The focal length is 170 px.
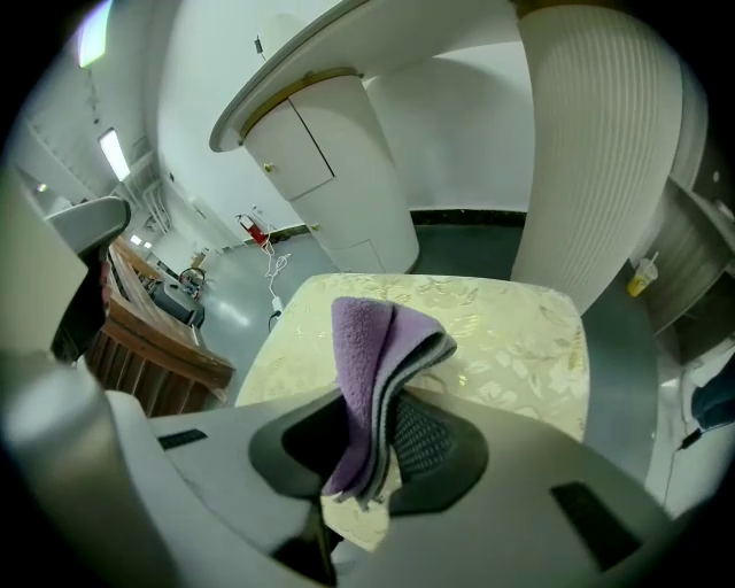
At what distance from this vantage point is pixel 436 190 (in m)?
0.711

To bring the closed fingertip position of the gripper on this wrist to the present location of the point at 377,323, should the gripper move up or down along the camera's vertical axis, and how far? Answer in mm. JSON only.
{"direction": "up", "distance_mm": 39}

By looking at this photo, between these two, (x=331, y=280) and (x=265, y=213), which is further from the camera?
(x=265, y=213)

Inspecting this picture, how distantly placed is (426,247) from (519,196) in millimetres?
480

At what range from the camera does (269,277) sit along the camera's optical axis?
132.8 centimetres

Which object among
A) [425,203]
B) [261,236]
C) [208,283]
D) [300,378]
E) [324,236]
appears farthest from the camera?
[208,283]

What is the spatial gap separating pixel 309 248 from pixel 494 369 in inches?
55.31

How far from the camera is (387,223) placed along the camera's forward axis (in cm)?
53.9

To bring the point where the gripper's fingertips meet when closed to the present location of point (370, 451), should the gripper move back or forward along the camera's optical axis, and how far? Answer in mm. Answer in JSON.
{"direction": "back", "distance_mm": 26}

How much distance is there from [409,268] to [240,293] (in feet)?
5.096

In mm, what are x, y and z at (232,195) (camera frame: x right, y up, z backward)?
(-1499, 1113, -1440)

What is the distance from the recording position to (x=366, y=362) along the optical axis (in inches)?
3.52

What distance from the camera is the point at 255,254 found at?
1.850m

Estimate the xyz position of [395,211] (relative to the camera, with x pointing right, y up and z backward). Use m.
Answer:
(0.084, 0.284, -0.537)

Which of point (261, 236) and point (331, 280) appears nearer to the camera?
point (331, 280)

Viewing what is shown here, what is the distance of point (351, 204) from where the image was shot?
455 millimetres

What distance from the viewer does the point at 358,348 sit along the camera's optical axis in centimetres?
9.1

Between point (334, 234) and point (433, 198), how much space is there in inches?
21.91

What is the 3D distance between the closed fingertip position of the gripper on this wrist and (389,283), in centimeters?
10.2

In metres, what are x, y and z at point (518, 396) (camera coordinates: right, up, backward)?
(0.092, -0.061, -0.079)

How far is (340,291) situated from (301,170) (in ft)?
1.244

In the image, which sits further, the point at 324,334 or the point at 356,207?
the point at 356,207

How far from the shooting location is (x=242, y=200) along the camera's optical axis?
4.741 feet

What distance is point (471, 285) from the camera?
0.140m

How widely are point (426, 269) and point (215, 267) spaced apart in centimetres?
392.5

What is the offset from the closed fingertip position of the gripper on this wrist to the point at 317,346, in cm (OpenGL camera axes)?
(-4.4, 0.5, -5.6)

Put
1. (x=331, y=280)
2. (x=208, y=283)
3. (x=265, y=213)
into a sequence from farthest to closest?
(x=208, y=283) → (x=265, y=213) → (x=331, y=280)
